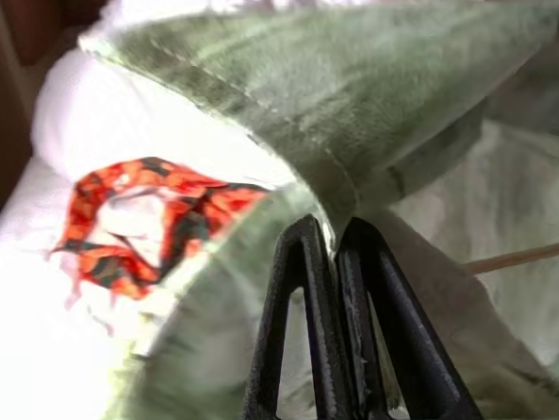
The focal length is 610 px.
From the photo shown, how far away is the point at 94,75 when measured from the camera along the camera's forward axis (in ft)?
3.692

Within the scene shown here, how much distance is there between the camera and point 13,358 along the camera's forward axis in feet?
2.652

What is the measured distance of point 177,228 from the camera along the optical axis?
84.8 centimetres

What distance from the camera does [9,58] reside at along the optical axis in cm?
133.3

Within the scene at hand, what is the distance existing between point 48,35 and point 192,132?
2.199 feet

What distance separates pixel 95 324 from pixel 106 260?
115mm

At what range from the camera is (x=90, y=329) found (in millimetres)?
841

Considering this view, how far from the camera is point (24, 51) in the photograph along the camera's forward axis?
4.496 feet

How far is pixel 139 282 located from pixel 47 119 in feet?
1.537

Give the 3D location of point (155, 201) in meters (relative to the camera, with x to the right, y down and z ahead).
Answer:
(-0.194, -0.012, 0.935)

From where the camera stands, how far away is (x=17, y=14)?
1343 millimetres

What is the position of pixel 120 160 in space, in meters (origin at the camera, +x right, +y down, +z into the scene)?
(-0.277, -0.083, 1.051)

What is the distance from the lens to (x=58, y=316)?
0.869 m

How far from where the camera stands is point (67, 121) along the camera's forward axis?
3.702 feet

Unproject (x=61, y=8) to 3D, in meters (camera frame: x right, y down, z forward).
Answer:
(-0.541, -0.496, 1.530)
